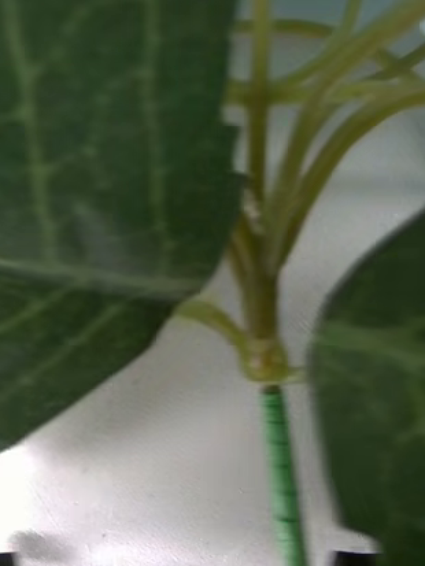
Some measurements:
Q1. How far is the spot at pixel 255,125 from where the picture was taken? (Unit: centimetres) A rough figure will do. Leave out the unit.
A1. 9

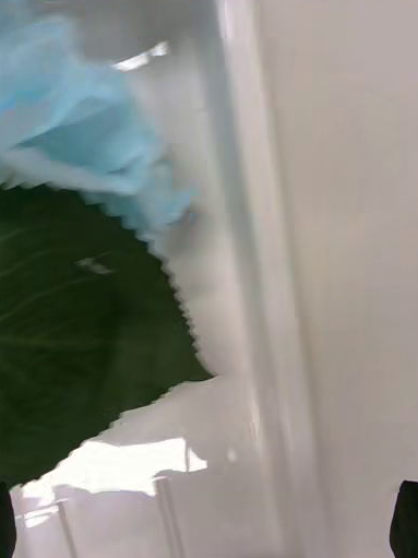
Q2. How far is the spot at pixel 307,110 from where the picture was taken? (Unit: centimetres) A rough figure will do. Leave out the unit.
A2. 19

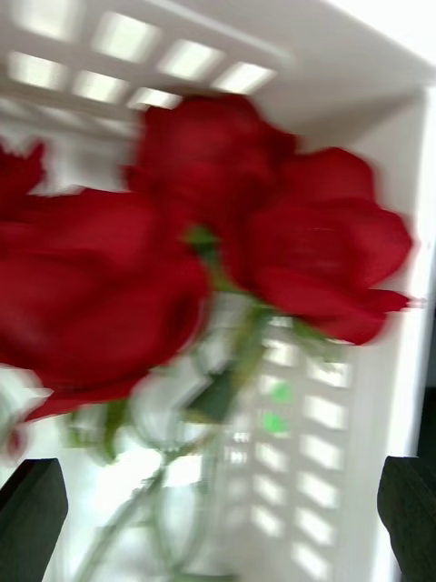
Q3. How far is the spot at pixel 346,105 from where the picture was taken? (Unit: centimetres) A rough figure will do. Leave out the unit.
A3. 15

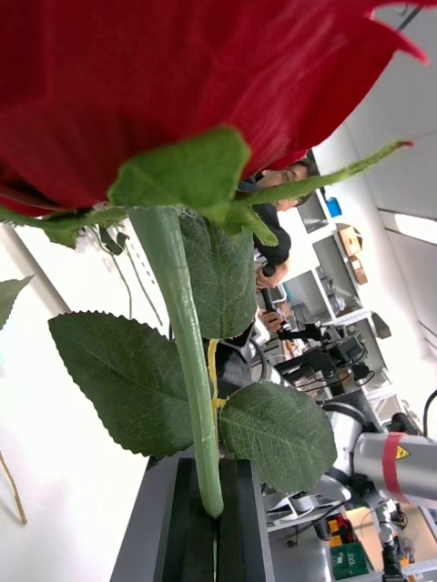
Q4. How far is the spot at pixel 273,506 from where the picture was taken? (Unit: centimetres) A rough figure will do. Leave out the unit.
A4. 214

